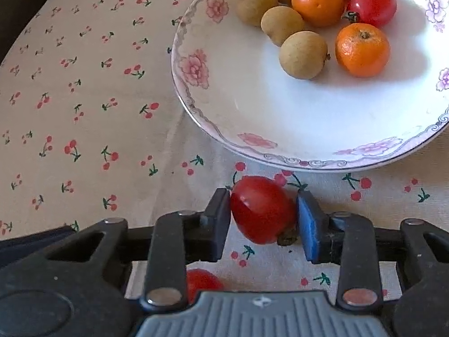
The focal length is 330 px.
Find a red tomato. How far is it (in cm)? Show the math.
Position in the image: (262, 209)
Edge pixels: (239, 181), (281, 233)
Size in the image = √((281 - 239)² + (233 - 181)²) = 67 px
True size ≈ 2.9 cm
Distance = focal length × true size / size in the image = 330 × 2.9 / 67 = 14.3 cm
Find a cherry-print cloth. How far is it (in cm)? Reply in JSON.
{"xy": [79, 87], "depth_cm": 24.7}
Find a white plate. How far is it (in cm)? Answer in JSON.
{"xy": [214, 96], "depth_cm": 19.7}
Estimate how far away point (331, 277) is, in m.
0.155
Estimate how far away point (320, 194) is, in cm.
17.5
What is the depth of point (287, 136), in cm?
18.4
